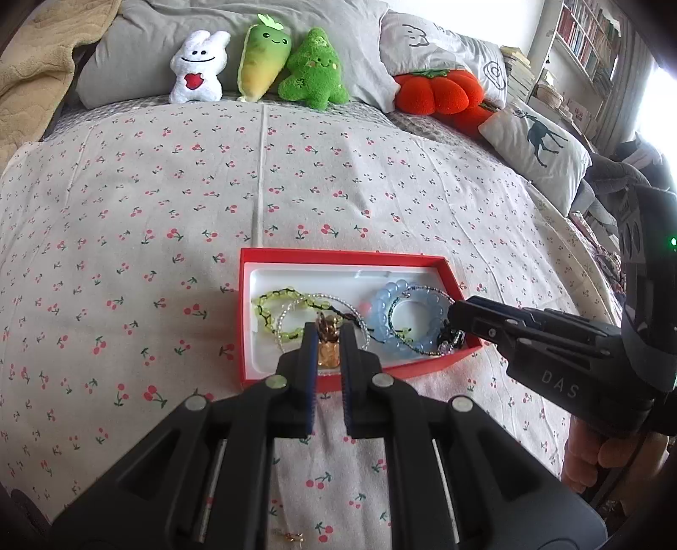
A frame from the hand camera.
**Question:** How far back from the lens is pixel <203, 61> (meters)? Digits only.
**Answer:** 0.353

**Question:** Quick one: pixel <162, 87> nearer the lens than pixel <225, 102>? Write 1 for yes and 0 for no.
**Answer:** 0

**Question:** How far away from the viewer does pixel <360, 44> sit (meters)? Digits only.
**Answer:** 0.497

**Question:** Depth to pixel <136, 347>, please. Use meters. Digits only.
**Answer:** 0.151

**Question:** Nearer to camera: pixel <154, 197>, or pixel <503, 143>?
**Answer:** pixel <154, 197>

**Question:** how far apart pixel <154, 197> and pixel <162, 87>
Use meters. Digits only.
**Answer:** 0.417

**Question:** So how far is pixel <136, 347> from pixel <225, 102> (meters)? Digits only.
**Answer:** 0.393

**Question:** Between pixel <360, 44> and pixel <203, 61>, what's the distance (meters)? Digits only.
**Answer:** 0.404

